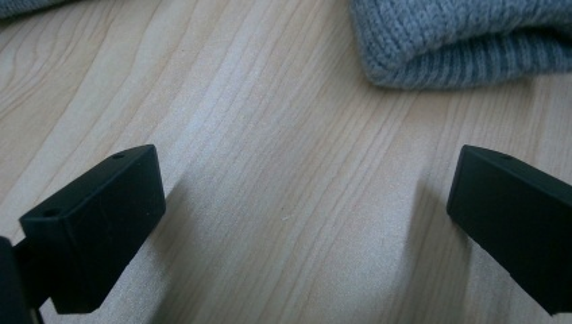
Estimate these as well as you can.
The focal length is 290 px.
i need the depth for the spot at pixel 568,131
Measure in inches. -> Approx. 4.2 in
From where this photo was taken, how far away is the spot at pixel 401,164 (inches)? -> Approx. 3.9 in
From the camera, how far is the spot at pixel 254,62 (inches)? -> Approx. 4.6 in
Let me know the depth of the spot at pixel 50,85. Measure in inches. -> Approx. 4.4 in
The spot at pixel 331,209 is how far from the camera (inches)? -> Approx. 3.7 in
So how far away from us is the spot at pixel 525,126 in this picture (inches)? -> Approx. 4.2 in
